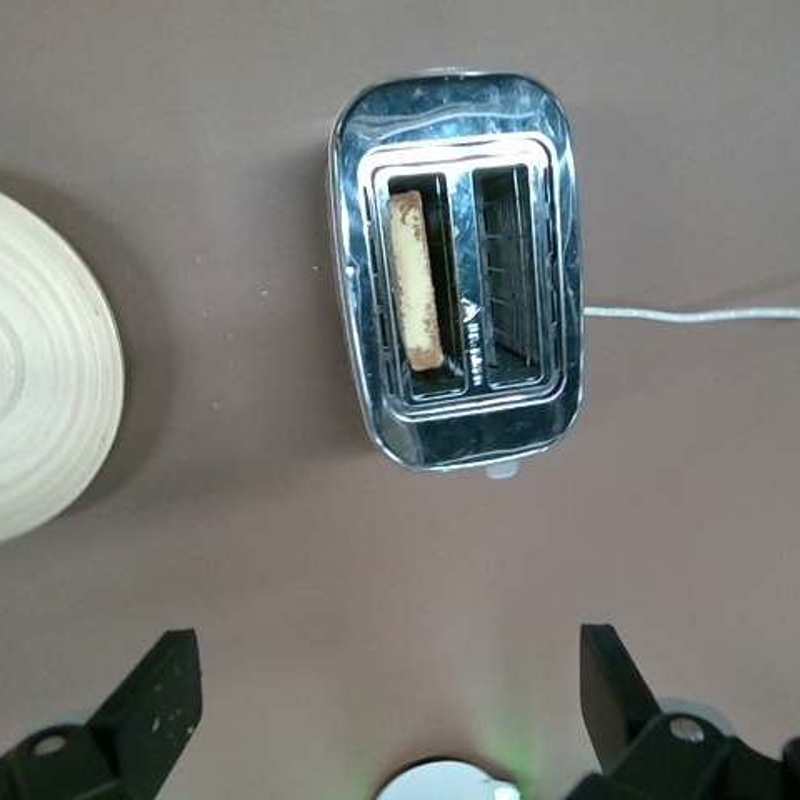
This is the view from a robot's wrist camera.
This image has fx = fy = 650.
How wide is the toaster from the gripper's point of view? In m, please. Just the number. 0.157
Tell me the distance from the camera to the toaster. In m, please. Just the number. 0.425
How long is the toaster? In m, please. Just the number. 0.244
Tell me the distance between the toaster at (454, 427) and the bread at (419, 277). In m, please. Just the number. 0.100
